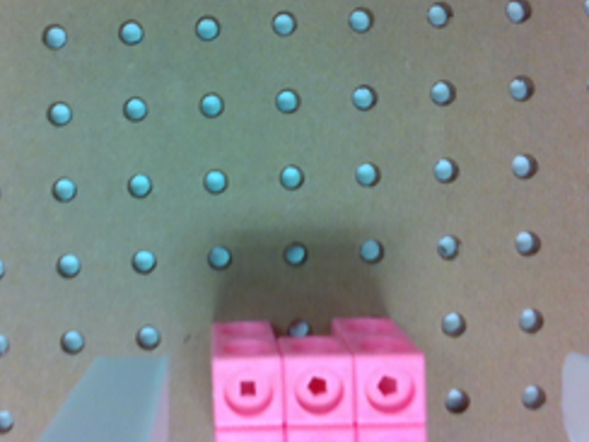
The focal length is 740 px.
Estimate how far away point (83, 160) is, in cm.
24.6
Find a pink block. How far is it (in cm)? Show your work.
Pixel: (319, 394)
Endpoints: (313, 336), (321, 423)
Apparent size = √((321 − 313)² + (423 − 336)²) = 87 px
Real size ≈ 2.6 cm
Distance = focal length × real size / apparent size = 740 × 2.6 / 87 = 22.1 cm
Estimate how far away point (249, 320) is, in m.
0.246
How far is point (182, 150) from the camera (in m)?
0.245
